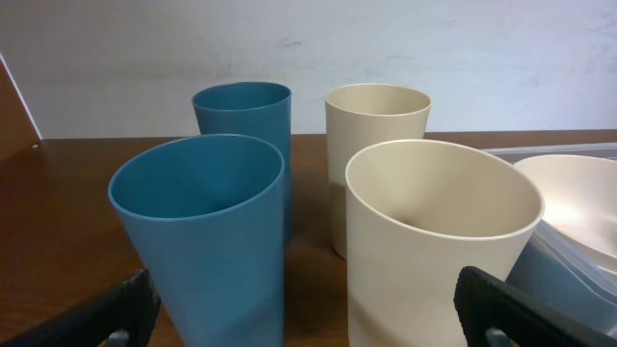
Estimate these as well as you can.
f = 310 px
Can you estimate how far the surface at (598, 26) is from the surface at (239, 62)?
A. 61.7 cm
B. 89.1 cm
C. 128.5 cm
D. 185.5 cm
A
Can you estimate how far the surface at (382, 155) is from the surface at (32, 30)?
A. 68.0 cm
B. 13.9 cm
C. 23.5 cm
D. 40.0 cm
A
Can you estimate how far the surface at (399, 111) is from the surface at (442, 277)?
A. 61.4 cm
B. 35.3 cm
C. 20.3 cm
C
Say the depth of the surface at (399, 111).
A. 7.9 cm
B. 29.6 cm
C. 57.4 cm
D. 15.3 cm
B
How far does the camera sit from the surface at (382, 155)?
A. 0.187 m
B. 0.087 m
A
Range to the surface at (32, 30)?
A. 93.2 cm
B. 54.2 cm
B
